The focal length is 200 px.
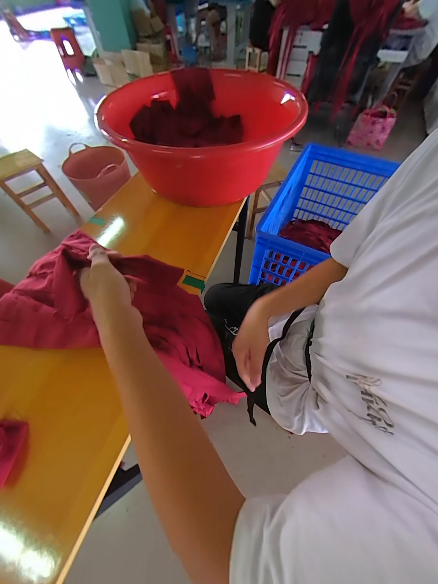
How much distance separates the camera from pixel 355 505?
5.79 inches

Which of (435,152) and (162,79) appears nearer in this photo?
(435,152)

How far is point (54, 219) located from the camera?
4.940 feet

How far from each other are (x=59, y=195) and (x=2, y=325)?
1.573 metres

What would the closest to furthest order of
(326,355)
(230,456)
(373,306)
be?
1. (373,306)
2. (326,355)
3. (230,456)

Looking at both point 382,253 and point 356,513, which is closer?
point 356,513

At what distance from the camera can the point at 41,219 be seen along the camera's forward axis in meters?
1.447

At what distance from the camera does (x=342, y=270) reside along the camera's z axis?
37.8 centimetres

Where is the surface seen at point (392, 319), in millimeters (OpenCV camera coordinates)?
(182, 29, 210)

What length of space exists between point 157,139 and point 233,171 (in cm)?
40.0

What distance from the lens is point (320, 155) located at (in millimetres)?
1068

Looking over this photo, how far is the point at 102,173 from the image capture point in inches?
49.60

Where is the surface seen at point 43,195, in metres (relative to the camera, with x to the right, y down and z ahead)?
(-1.251, -0.685, 1.431)

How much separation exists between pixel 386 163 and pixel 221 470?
4.518 ft

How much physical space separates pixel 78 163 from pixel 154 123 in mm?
1190

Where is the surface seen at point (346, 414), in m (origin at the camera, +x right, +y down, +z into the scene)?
(0.148, 0.143, 0.234)

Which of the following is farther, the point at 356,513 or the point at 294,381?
the point at 294,381

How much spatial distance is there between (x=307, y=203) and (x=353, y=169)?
0.277 metres

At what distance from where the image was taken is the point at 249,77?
2.260 feet

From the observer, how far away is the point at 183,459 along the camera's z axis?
0.183 metres

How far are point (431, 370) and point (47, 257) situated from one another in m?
0.672

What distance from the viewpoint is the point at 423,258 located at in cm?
19.5

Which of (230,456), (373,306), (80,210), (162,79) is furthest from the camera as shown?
(80,210)
